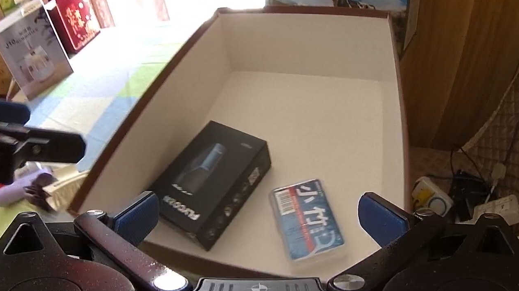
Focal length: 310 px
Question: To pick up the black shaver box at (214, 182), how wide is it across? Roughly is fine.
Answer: Best guess: 9 cm.

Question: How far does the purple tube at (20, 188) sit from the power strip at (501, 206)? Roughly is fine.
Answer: ~86 cm

